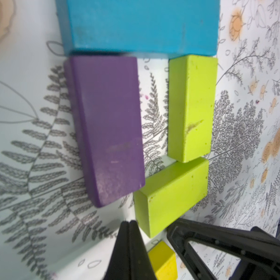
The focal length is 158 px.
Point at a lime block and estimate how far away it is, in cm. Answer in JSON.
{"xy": [191, 106], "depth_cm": 9.3}
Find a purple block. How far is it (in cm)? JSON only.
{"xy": [108, 128], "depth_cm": 6.6}
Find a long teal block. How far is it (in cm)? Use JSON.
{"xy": [140, 24], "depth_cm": 6.5}
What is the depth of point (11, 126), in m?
0.060
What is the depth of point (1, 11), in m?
0.053
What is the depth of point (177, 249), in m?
0.123
